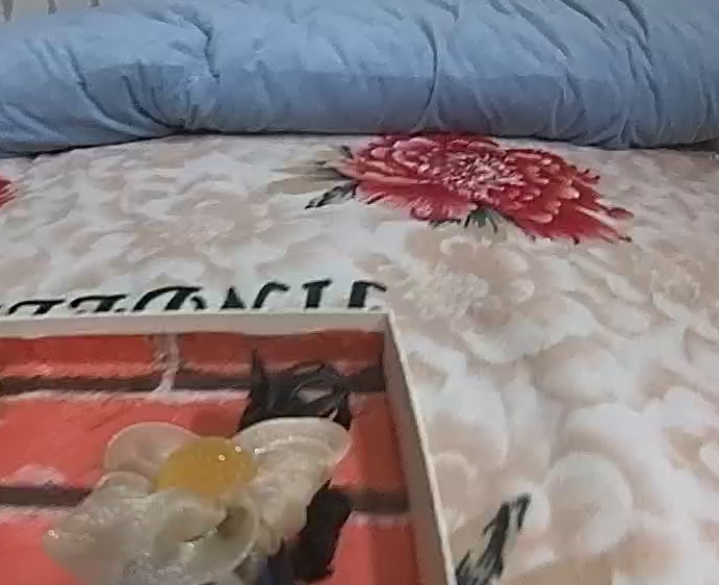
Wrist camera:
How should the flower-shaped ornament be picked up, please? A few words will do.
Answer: Gently, avoiding pressure on the petals.
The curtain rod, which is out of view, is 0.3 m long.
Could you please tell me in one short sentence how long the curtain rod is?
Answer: The curtain rod is 0.3 m long.
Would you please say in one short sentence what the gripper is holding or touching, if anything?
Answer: No gripper is visible in the photo, and nothing appears to be held.
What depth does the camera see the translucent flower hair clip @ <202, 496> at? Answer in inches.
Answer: 3.8 in
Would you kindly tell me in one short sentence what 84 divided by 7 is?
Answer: 84 divided by 7 is 12.
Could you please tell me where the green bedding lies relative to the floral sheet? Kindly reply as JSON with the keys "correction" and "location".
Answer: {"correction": "The bedding is blue, not green.", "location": "along the far edge of the floral sheet"}
